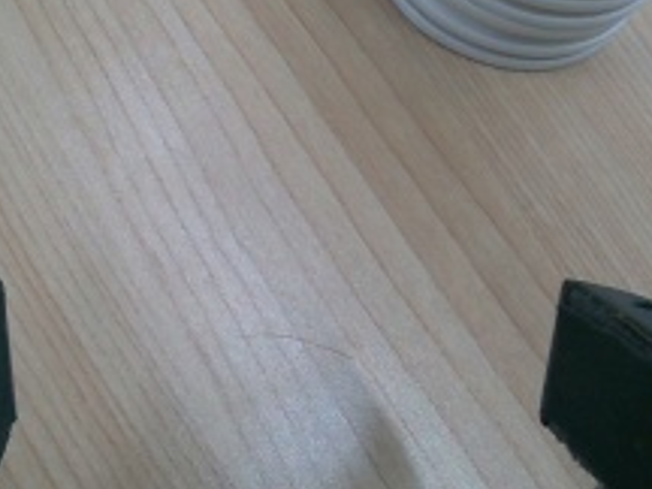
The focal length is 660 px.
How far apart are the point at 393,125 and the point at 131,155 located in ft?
0.214

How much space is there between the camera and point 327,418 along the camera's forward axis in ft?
0.435

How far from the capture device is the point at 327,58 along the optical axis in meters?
0.173

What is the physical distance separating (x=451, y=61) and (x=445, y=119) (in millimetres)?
19

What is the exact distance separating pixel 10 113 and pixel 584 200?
13.9 cm

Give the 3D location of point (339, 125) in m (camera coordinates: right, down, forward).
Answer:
(0.003, -0.029, 0.165)

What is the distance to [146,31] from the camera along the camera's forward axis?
0.164 m

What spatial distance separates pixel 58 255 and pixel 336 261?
6.1 centimetres

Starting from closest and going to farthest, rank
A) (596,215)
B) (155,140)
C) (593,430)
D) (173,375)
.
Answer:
1. (593,430)
2. (173,375)
3. (155,140)
4. (596,215)

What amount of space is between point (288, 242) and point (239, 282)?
0.015 metres

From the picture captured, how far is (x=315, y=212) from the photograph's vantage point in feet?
0.500

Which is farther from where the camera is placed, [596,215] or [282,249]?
[596,215]

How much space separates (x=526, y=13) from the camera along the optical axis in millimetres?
169

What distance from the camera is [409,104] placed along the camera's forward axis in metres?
0.173

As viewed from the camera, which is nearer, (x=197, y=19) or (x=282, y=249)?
(x=282, y=249)

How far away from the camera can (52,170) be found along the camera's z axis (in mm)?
140

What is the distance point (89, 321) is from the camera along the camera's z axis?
12.8cm

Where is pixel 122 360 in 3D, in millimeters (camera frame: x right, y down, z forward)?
(-41, 23, 126)

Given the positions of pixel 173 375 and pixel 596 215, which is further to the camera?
pixel 596 215

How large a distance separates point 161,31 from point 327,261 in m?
0.073

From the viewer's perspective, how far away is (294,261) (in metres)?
0.146

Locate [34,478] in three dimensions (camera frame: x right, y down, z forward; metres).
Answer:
(-0.054, 0.043, 0.113)

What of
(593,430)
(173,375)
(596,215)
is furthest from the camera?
(596,215)
